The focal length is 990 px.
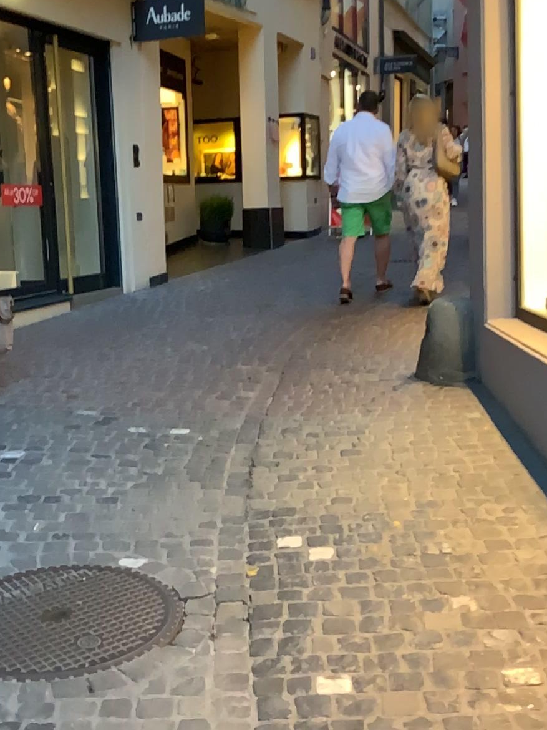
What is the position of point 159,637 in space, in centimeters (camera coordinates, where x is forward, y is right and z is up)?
(283, -33, -77)

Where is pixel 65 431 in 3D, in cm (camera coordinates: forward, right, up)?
(472, -99, -32)

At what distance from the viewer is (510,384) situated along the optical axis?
180 inches

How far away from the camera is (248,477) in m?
4.13

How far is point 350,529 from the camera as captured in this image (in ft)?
11.7

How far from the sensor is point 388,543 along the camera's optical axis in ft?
11.2

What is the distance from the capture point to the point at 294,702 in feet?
8.14

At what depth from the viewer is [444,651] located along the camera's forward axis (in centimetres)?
269

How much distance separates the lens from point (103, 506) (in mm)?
3831

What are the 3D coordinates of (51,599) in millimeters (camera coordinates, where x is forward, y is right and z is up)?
(3051, -684, -723)

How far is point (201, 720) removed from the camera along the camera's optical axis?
2.41 metres

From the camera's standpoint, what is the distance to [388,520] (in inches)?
143
